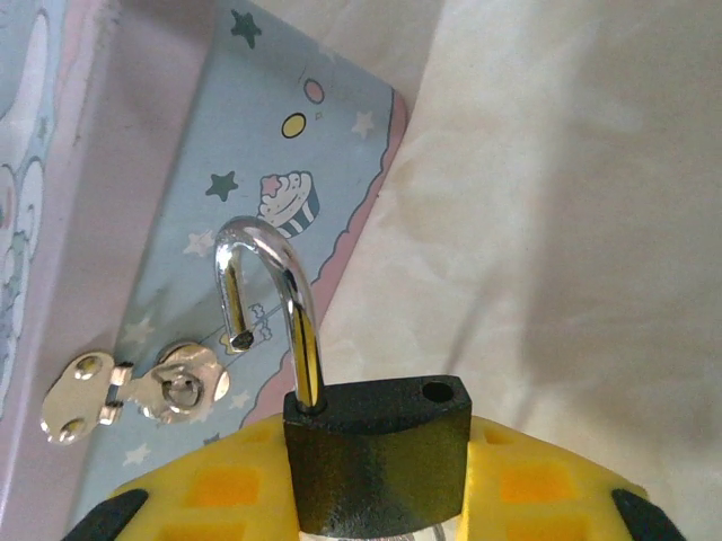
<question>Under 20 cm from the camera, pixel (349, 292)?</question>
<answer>yes</answer>
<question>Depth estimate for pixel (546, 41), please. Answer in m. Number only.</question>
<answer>0.096</answer>
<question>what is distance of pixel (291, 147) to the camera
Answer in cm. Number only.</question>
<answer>9.5</answer>
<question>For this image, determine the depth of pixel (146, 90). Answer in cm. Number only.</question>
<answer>7.2</answer>
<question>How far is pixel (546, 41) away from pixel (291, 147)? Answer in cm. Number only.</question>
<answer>6.1</answer>
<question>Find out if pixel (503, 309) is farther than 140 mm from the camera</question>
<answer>no</answer>
